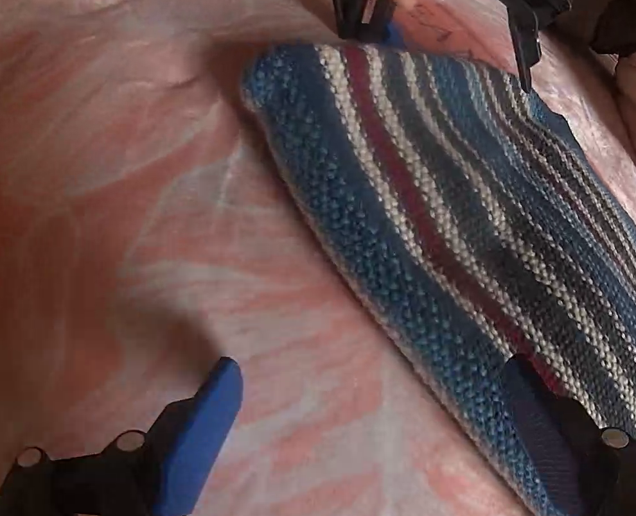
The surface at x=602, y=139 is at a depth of 370 millimeters.
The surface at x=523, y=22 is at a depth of 172 millimeters.
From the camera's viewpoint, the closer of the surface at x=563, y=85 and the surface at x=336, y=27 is the surface at x=336, y=27.
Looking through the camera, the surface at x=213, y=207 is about 145 millimeters away.
